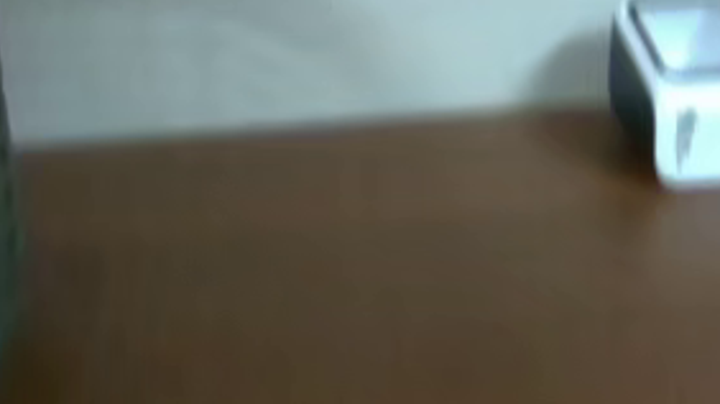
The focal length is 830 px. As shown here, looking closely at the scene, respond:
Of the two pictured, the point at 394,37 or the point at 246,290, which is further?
the point at 394,37

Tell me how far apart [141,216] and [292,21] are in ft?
0.612

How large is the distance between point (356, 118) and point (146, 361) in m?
0.300

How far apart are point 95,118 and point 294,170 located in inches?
7.03

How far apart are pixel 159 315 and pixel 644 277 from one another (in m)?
0.260

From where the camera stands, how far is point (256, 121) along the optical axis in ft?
2.136

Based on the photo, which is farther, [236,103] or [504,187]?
[236,103]

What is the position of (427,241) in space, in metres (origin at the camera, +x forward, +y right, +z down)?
(0.492, 0.039, 0.023)

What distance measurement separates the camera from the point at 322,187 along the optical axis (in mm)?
555

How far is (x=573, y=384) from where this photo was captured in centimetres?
38.4

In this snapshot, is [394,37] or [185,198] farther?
[394,37]

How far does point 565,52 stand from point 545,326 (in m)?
0.285

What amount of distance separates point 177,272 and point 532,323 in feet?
0.655

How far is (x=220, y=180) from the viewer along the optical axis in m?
0.574

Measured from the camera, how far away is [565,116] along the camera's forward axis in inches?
25.10

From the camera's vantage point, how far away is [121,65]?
2.038ft

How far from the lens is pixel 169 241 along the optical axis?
1.661 ft

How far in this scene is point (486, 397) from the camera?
0.380m

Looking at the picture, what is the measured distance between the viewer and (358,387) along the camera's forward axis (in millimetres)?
389

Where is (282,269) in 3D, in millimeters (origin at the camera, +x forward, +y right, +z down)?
(476, -45, 38)

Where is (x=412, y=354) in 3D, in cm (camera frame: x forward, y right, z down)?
(40.7, 2.5, 7.3)

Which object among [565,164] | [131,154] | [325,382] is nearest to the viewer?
[325,382]

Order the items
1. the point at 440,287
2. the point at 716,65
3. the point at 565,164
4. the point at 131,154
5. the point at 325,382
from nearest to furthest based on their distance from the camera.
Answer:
the point at 325,382
the point at 440,287
the point at 716,65
the point at 565,164
the point at 131,154
